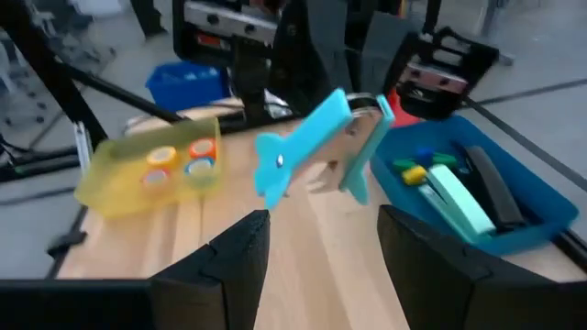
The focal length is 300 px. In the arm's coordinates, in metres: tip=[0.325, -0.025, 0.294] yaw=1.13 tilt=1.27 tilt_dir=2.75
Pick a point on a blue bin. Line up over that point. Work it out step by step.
Blue bin: at (553, 211)
Going straight down, the gripper lands: below the picture
Offset right in the picture ≈ 0.297 m
Offset up in the picture ≈ 0.195 m
Picture right, in the arm's axes = (cos(yaw), sin(yaw)) = (cos(1.13), sin(1.13)) = (0.427, 0.904)
Picture up, in the arm's axes = (-sin(yaw), cos(yaw)) = (-0.904, 0.427)
Move = offset right × picture right + offset up × picture up = 0.297 × (0.427, 0.904) + 0.195 × (-0.904, 0.427) = (-0.049, 0.352) m
Goal = tip + move = (0.325, -0.025) + (-0.049, 0.352) = (0.276, 0.327) m
Distance to move = √((-0.049)² + 0.352²) = 0.355 m
Lined up already (within 0.02 m)? 0.355 ≥ 0.02, so no
